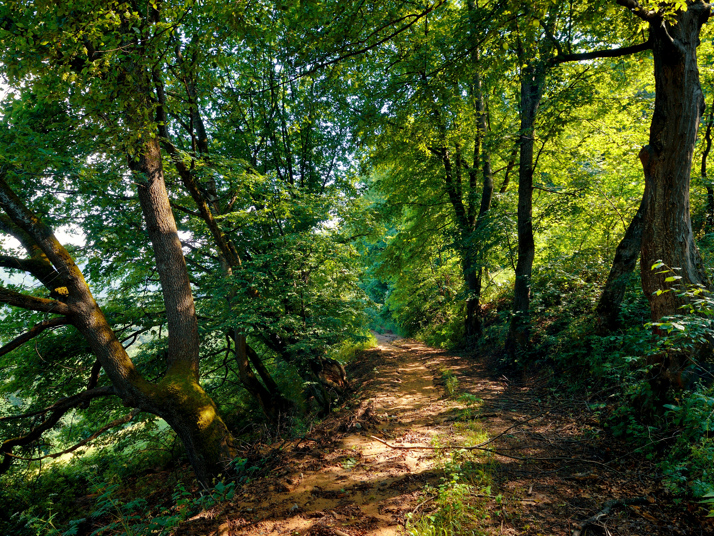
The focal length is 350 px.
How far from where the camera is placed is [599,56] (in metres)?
4.51

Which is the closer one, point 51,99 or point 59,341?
point 51,99

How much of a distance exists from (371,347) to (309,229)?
8.88 metres

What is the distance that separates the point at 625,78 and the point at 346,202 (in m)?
7.35

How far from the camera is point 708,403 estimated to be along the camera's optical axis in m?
3.06

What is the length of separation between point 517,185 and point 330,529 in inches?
424

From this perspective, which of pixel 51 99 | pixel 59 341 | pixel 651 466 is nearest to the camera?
pixel 651 466

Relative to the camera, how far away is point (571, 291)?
760cm

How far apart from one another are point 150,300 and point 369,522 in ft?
24.5

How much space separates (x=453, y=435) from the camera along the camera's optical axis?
4.98 meters

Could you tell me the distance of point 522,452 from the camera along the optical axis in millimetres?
4217

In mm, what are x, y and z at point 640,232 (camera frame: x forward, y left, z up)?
(5749, -5060, 625)

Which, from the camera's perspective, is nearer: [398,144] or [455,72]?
[455,72]

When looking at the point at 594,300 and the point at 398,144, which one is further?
the point at 398,144

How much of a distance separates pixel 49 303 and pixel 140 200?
2.00 meters

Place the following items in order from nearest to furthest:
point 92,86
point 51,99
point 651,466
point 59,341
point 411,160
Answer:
point 651,466, point 92,86, point 51,99, point 59,341, point 411,160

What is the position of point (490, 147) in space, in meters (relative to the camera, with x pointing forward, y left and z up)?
(7.84, -3.13, 2.78)

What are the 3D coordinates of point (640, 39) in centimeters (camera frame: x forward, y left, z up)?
(592, -522, 419)

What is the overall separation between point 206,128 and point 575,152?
10819 millimetres

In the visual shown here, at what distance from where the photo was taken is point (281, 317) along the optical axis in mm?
7569

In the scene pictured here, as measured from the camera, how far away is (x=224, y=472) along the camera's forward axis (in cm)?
555

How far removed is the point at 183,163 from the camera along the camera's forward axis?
792 centimetres

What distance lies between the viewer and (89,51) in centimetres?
511
